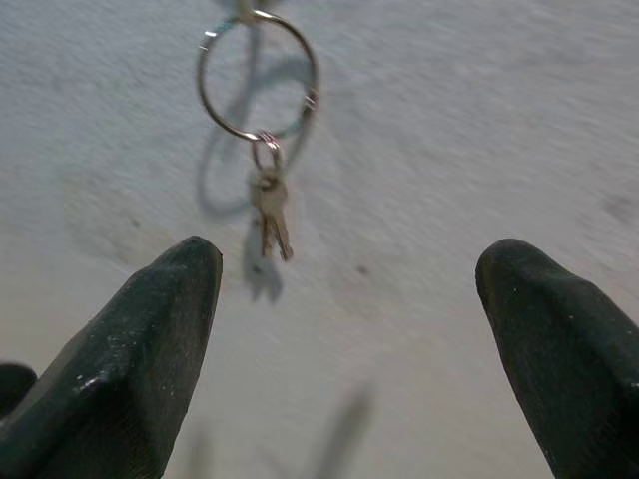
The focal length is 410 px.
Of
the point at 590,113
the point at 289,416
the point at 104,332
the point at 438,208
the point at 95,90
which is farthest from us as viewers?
the point at 289,416

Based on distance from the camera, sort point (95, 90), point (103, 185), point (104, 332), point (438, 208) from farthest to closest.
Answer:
point (103, 185), point (95, 90), point (438, 208), point (104, 332)

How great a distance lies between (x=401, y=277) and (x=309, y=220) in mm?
48

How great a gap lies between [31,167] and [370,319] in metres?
0.194

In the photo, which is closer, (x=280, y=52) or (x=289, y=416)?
(x=280, y=52)

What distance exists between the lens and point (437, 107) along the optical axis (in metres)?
0.139

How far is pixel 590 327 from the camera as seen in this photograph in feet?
0.209

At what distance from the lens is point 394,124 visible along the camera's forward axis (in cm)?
14.6

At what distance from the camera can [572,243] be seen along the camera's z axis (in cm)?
14.6

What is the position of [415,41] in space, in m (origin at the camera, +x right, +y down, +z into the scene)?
(0.031, -0.063, 0.131)

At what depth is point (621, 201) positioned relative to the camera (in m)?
0.135

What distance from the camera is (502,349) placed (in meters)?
0.090

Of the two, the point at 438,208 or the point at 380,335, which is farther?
the point at 380,335

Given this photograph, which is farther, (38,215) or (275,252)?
(38,215)

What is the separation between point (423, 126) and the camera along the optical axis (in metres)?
0.143

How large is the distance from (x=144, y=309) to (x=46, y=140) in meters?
0.183

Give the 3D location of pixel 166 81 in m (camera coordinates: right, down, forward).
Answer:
(-0.063, -0.063, 0.164)

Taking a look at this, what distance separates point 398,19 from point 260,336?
0.168m

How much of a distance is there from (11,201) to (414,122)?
0.230 m

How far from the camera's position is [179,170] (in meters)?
0.185

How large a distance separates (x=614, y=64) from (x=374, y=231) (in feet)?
0.311

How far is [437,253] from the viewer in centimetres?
16.5

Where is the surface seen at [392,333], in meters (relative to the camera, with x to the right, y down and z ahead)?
(0.035, 0.048, 0.194)
